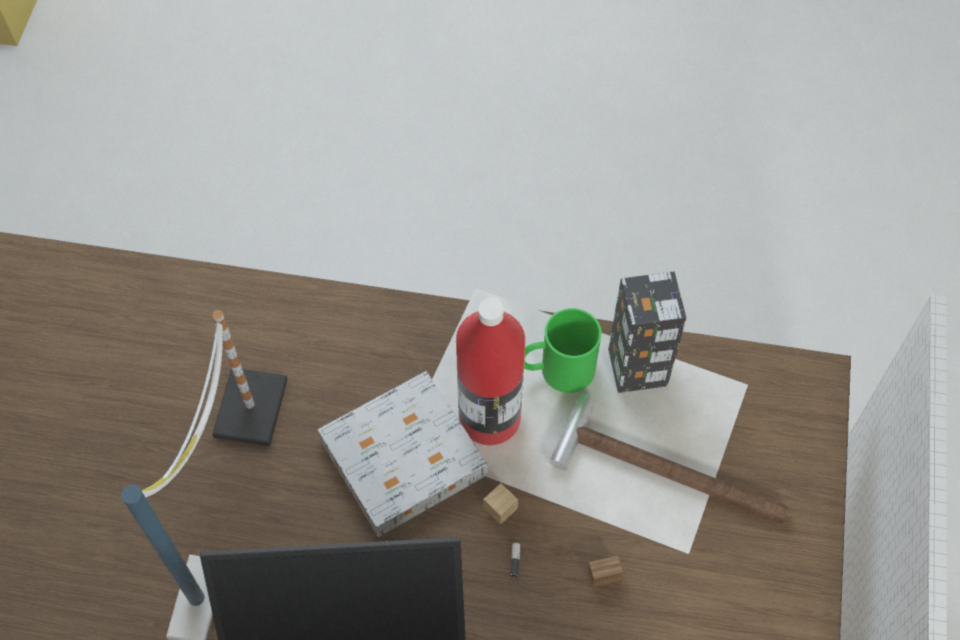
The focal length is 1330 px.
Distance, the box at (646, 331) to the mug at (571, 341) (m)?
Answer: around 0.20 m
In terms of depth, which comes first from the camera: the spot at (506, 350) or the mug at (571, 341)?
Answer: the spot at (506, 350)
What is the Euclidean distance between the bottle at (490, 373) and the hammer at (653, 463) (m)?
Answer: around 0.30 m
Tell me the distance from the viewpoint to the bottle at (490, 373). Measure in m.
Answer: around 1.67 m
Depth reading at the box at (646, 331) (m)?
Answer: around 1.74 m
I'd like the distance from the camera to the hammer at (653, 463). Measure in m.
Answer: around 1.82 m
Length of the straight line joining the spot at (335, 566) and the spot at (530, 317) (m)?
Answer: around 0.52 m
